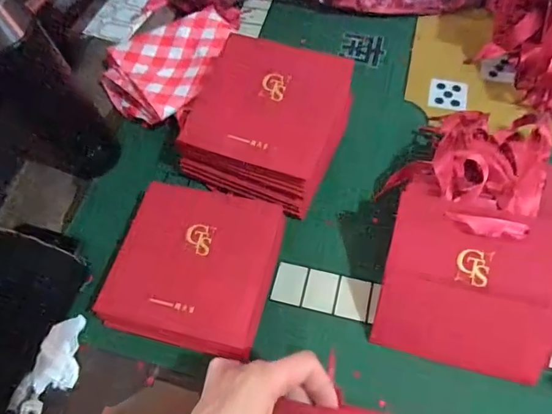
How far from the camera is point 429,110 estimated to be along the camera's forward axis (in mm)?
522

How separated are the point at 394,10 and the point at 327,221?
31.7cm

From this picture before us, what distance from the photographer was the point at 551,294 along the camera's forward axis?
1.219 feet

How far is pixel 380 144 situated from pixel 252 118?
15.4 centimetres

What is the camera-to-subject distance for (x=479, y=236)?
37.3 centimetres

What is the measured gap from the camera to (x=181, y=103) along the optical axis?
19.72 inches

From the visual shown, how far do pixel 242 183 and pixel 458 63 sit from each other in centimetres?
32.4

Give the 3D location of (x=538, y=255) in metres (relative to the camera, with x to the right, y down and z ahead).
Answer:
(0.217, 0.040, 0.367)

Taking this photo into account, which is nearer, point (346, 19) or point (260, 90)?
point (260, 90)

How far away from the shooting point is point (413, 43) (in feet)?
1.89

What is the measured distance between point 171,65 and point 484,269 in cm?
41.3

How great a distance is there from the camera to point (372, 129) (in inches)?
20.17

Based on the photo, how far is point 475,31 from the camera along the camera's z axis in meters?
0.58

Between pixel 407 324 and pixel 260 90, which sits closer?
pixel 407 324

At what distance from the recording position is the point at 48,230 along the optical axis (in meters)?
0.47

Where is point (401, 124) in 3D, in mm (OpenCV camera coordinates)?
(144, -95, 512)

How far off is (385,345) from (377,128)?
24.7 cm

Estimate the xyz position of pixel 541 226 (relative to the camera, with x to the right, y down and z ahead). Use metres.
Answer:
(0.219, 0.016, 0.366)

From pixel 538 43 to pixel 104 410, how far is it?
0.57 m

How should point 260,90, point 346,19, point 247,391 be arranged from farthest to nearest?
1. point 346,19
2. point 260,90
3. point 247,391

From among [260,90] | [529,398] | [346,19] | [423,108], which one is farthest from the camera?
[346,19]

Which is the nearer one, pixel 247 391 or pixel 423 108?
pixel 247 391

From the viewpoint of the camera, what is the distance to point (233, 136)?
1.451 feet
